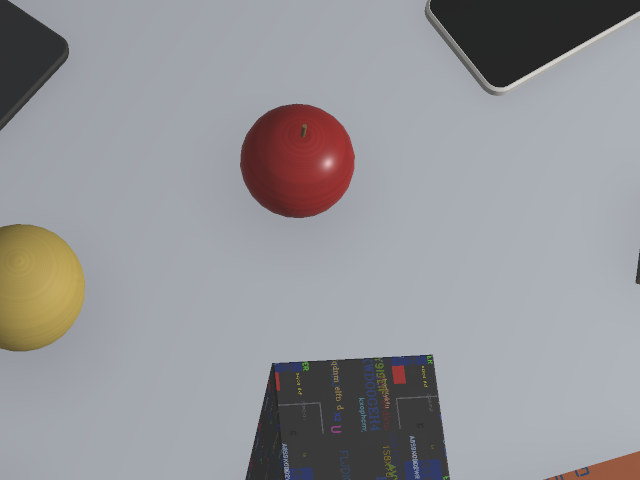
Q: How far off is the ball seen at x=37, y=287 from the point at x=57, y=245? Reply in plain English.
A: The distance from the point at x=57, y=245 to the ball seen at x=37, y=287 is 28 millimetres.
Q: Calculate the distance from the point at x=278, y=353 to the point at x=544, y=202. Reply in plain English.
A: The direct distance between the point at x=278, y=353 and the point at x=544, y=202 works out to 183 millimetres.
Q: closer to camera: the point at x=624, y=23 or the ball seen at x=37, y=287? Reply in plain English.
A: Of the point at x=624, y=23 and the ball seen at x=37, y=287, nearest the camera position is the ball seen at x=37, y=287.
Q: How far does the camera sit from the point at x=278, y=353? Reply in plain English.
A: The camera sees the point at x=278, y=353 at a depth of 938 millimetres.
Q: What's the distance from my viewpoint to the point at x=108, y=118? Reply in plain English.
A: The point at x=108, y=118 is at a depth of 990 millimetres.
